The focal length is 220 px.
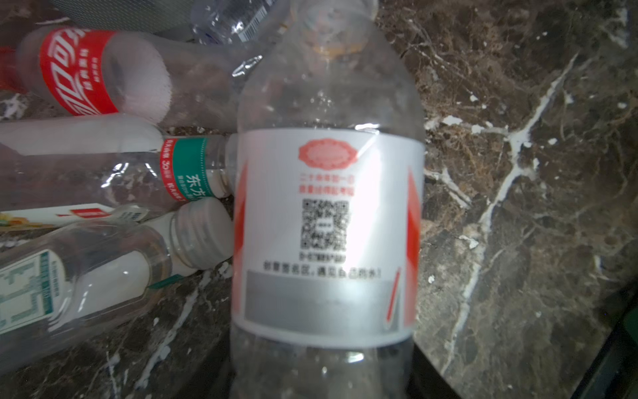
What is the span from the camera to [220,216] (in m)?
0.139

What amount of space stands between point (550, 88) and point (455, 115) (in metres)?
0.084

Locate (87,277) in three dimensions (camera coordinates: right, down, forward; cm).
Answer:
(-11.7, 4.2, 11.7)

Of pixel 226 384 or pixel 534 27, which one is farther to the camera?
pixel 534 27

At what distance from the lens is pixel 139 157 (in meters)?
0.134

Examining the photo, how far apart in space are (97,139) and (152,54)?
0.207ft

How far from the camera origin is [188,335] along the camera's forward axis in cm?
15.8

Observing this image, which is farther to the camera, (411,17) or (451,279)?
(411,17)

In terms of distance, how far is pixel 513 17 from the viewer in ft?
0.684

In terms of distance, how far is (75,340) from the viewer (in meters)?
0.126

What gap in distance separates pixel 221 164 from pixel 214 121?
37 mm

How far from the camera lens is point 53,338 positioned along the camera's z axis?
0.114 metres

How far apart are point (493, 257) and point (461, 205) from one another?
39mm

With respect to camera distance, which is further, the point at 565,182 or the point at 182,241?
the point at 565,182

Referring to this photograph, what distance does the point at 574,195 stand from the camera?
167 mm

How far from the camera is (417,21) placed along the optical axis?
21.4cm

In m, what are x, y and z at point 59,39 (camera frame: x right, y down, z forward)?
(-0.167, -0.095, 0.148)
